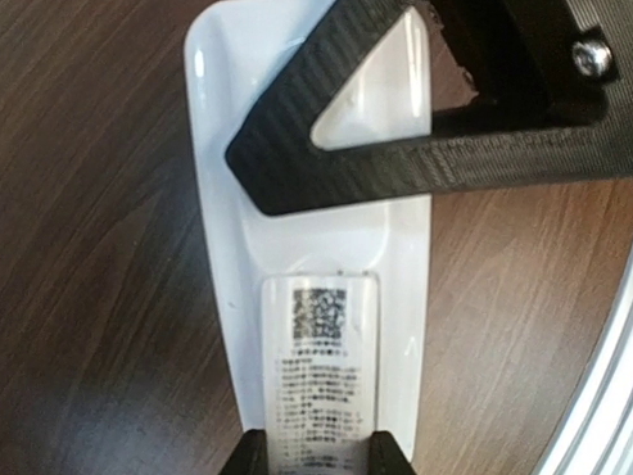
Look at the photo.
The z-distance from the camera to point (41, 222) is twenty-two centimetres.
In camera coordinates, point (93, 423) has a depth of twenty centimetres.
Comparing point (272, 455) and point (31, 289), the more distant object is point (31, 289).
